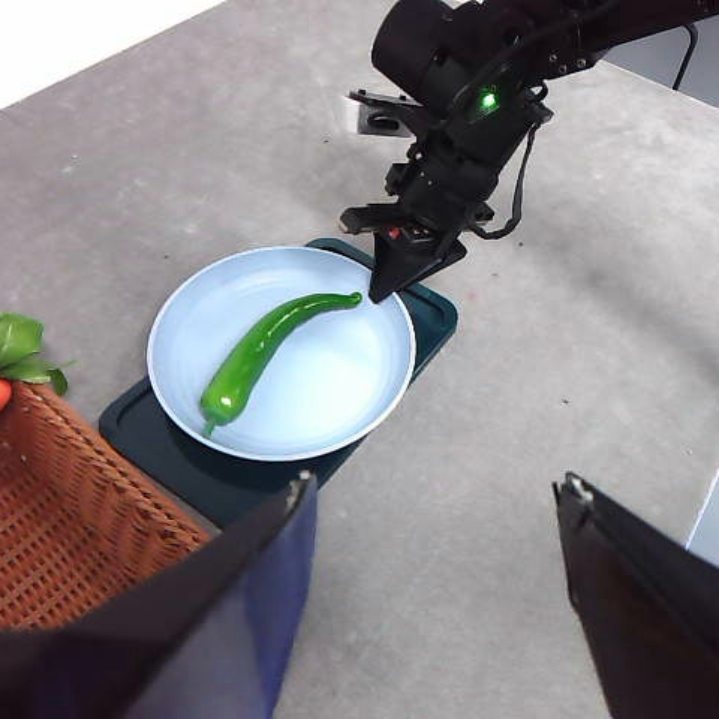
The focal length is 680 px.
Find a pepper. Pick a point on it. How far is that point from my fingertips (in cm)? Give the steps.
Where the fingertips would meet: at (438, 497), depth ~ 13.3 cm
Pepper: at (265, 352), depth ~ 53.2 cm
Ahead = object depth - fingertip depth = 53.2 - 13.3 = 39.9 cm
Right of the fingertips ~ -13.6 cm
Down from the fingertips ~ -3.3 cm
Straight-line distance = sqrt(ahead**2 + right**2 + down**2) = sqrt(39.9**2 + (-13.6)**2 + (-3.3)**2) = 42.3 cm
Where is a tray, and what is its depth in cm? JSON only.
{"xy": [152, 427], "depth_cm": 49.8}
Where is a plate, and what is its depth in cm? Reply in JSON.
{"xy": [325, 406], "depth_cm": 52.4}
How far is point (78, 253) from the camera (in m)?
0.60
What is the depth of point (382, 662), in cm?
42.0
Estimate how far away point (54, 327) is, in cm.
55.1
